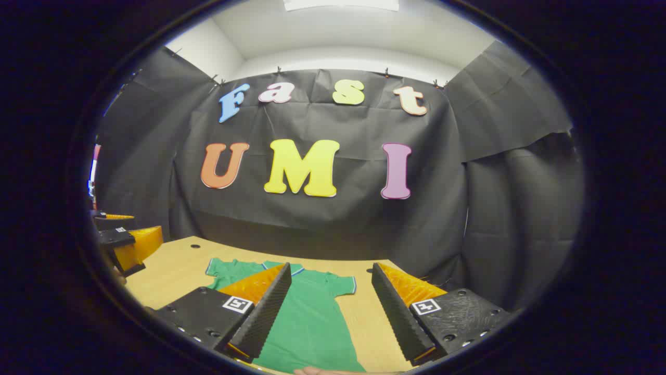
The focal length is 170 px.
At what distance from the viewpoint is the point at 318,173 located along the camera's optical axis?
2.602ft

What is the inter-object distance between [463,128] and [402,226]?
0.781 m

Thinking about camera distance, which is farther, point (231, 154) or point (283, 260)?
point (231, 154)

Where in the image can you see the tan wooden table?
(177, 270)

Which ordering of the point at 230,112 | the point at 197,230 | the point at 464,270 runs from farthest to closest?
the point at 230,112, the point at 197,230, the point at 464,270

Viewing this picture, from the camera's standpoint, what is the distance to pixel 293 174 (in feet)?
2.605

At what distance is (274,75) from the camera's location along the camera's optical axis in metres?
0.923

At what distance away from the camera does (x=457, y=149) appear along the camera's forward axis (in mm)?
755

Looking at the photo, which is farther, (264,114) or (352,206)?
(264,114)

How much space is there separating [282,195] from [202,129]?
2.781 feet

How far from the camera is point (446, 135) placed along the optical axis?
779mm

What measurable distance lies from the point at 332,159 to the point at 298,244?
0.499 m

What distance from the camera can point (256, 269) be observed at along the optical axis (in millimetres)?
544

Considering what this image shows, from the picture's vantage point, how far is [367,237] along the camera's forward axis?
779 mm

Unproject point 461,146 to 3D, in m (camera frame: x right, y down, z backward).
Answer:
(0.759, -0.313, -0.745)

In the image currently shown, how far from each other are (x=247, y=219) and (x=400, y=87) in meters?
1.357

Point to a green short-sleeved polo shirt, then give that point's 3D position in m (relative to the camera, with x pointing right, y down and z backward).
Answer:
[307, 317], at (-0.070, 0.362, -0.308)

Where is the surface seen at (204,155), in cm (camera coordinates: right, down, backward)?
(-80.7, -26.1, -78.4)

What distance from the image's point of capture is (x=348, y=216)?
0.761 metres
